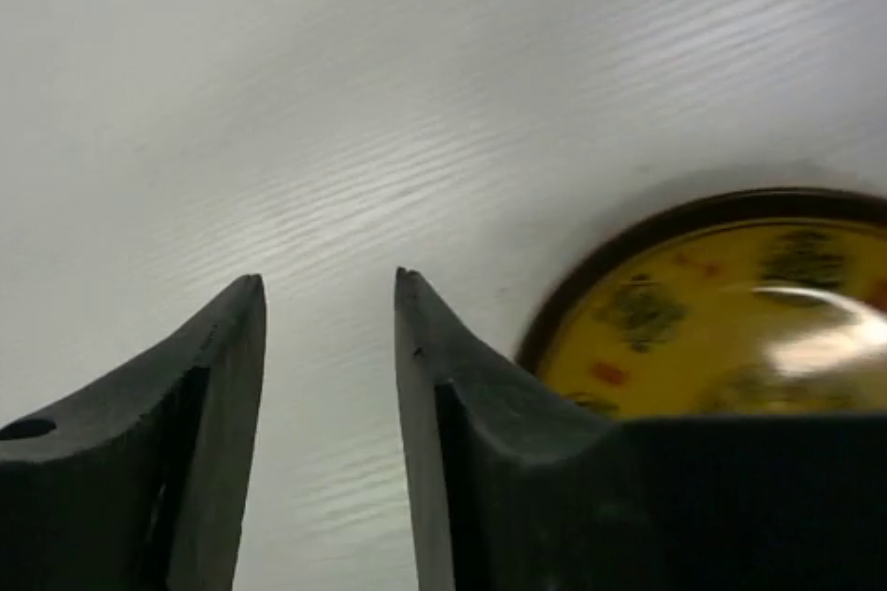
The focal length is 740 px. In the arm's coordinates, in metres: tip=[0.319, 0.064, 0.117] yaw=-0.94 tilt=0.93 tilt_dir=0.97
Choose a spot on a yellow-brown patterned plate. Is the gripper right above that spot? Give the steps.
Yellow-brown patterned plate: pixel (780, 302)
Spot straight below the gripper: (456, 251)
Gap right in the image ≈ 0.090 m
Gap up in the image ≈ -0.011 m
Image right, in the arm's axes = (cos(yaw), sin(yaw)) = (cos(-0.94), sin(-0.94)) = (0.590, -0.808)
Image up, in the arm's axes = (-sin(yaw), cos(yaw)) = (0.808, 0.590)
Move = gap right · image right + gap up · image up = 0.090 · (0.590, -0.808) + (-0.011) · (0.808, 0.590) = (0.044, -0.079) m
Target = tip + move = (0.319, 0.064) + (0.044, -0.079) = (0.363, -0.015) m
Length of the move = √(0.044² + (-0.079)²) = 0.090 m
Lined up (within 0.02 m)? 0.090 ≥ 0.02, so no
